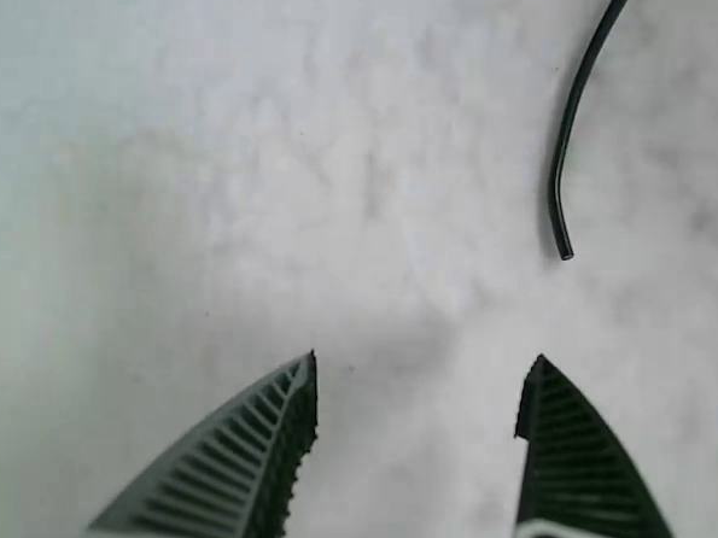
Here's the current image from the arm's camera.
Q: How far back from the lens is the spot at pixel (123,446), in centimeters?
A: About 15.3cm.
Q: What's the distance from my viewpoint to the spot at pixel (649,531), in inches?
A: 3.1in.
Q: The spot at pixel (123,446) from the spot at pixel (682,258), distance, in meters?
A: They're about 0.156m apart.
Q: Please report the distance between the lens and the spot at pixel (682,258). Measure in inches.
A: The spot at pixel (682,258) sits about 5.5in away.
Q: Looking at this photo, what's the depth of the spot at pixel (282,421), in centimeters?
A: Approximately 10.2cm.
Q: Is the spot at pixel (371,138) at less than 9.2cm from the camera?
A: Nope.
